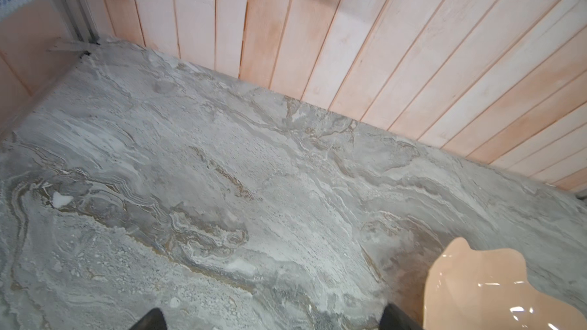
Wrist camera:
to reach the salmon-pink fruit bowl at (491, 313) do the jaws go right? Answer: yes
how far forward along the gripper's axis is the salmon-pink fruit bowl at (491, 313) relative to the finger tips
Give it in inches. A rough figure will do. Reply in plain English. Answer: 5 inches more.
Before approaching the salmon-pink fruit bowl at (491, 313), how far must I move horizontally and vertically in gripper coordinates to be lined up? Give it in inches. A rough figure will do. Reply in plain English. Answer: The gripper should go 12 inches right and 8 inches down.
